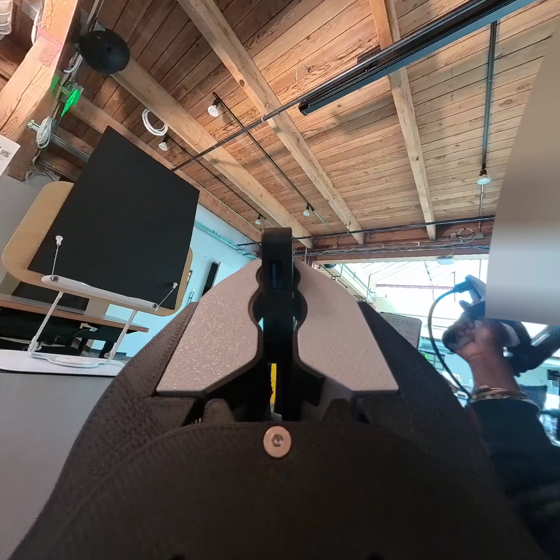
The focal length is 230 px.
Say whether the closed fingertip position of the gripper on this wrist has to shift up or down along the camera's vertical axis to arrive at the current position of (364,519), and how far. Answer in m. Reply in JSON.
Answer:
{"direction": "down", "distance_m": 0.050}

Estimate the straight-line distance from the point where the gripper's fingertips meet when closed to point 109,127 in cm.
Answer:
77.4

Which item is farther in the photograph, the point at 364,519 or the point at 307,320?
the point at 307,320

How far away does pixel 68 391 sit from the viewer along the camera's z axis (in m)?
0.361

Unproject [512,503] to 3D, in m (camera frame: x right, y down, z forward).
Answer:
(0.216, 0.208, 0.218)

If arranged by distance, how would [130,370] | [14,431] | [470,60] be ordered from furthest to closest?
[470,60]
[14,431]
[130,370]

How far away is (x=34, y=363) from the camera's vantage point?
43.9cm

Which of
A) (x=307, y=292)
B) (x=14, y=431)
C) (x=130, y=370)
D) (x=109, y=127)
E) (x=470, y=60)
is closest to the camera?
(x=130, y=370)

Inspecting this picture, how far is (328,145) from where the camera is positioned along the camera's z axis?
10.173 feet

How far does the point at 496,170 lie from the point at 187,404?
4.126 m

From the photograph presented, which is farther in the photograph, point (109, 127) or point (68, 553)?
point (109, 127)

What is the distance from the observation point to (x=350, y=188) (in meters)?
3.784

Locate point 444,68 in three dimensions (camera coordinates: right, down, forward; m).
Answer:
(1.441, -1.847, 2.056)

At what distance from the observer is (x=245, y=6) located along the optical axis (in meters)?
1.975

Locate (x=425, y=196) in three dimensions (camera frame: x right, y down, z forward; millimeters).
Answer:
(1972, -1127, 3181)

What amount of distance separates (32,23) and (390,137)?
4025 millimetres

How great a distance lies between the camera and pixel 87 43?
6.736 feet

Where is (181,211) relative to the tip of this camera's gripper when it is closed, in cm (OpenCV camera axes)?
(-30.6, -20.4, 58.8)

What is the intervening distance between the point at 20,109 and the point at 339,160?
3.286 metres

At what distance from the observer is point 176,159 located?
408.7cm

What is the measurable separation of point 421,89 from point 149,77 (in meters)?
2.963

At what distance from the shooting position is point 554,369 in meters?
3.178

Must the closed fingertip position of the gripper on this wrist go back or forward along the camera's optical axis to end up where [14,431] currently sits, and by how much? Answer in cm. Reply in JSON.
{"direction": "forward", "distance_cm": 9.0}

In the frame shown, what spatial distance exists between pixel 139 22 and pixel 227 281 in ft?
11.662

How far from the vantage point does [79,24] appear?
2.056 meters

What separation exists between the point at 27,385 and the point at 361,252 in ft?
16.777

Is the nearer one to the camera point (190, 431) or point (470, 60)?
point (190, 431)
